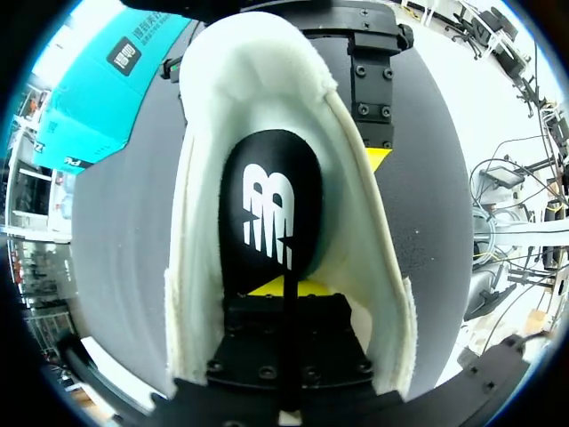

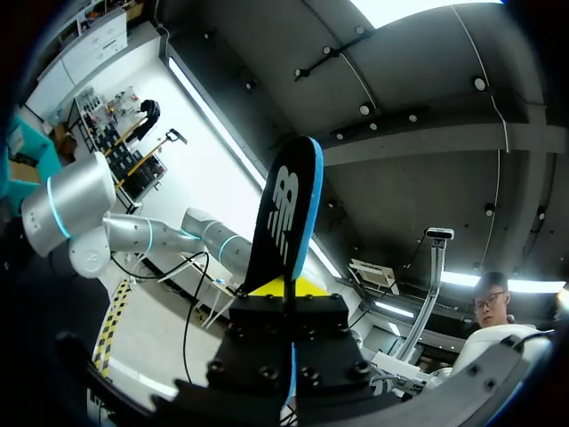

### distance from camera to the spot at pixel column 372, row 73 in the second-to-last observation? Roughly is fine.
Approximately 3 inches.

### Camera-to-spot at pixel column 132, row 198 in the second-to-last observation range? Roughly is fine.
6 inches from the camera.

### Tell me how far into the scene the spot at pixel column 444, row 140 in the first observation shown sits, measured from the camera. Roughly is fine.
That's 5 inches.

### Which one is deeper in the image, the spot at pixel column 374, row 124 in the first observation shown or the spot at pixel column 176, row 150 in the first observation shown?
The more distant is the spot at pixel column 176, row 150 in the first observation shown.

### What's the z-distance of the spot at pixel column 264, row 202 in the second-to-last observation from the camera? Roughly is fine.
Its depth is about 4 inches.

